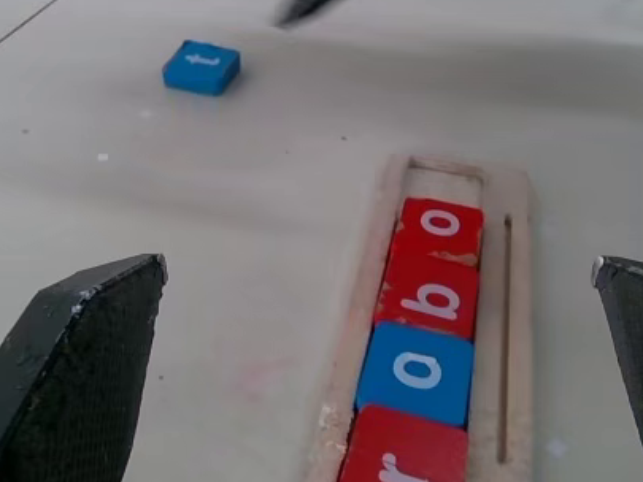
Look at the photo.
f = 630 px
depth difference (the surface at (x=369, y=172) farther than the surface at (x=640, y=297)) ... 180 millimetres
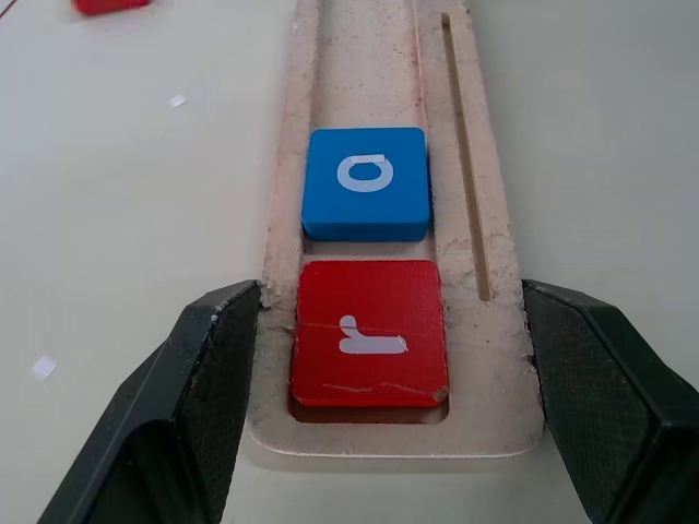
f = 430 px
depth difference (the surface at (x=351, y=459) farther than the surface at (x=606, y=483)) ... 21 millimetres
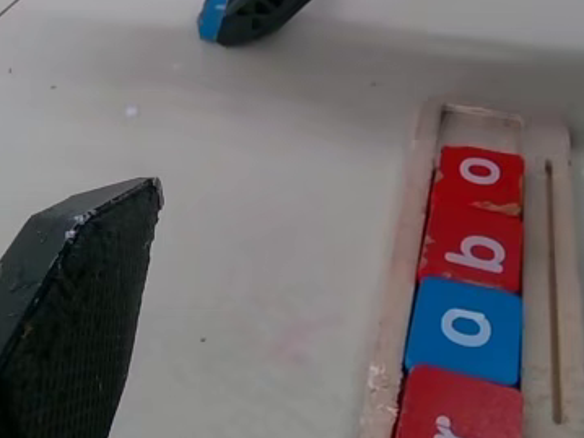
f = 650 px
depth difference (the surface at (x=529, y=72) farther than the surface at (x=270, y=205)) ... 54 millimetres
